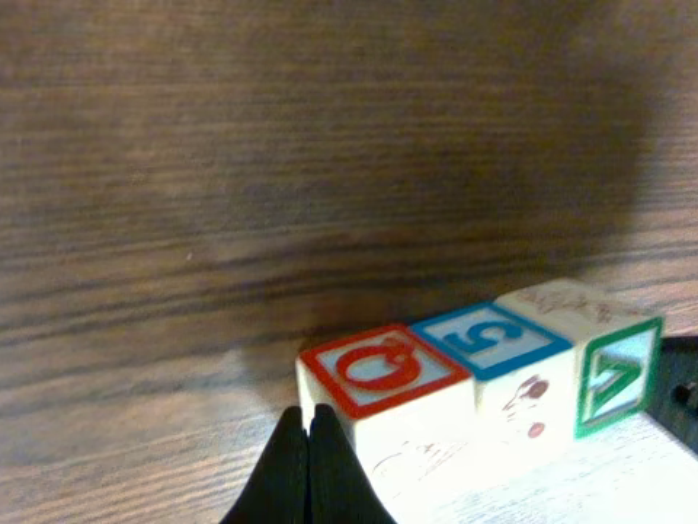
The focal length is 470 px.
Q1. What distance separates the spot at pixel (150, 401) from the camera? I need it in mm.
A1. 101mm, roughly.

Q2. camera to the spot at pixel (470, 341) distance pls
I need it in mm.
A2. The spot at pixel (470, 341) sits about 118mm away.

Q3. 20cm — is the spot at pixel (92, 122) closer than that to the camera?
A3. Yes

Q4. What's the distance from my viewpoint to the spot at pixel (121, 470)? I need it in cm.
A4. Maybe 10.2cm.

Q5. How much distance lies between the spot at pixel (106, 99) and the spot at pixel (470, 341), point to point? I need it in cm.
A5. Roughly 9.5cm.

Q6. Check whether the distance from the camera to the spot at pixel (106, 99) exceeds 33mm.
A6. Yes

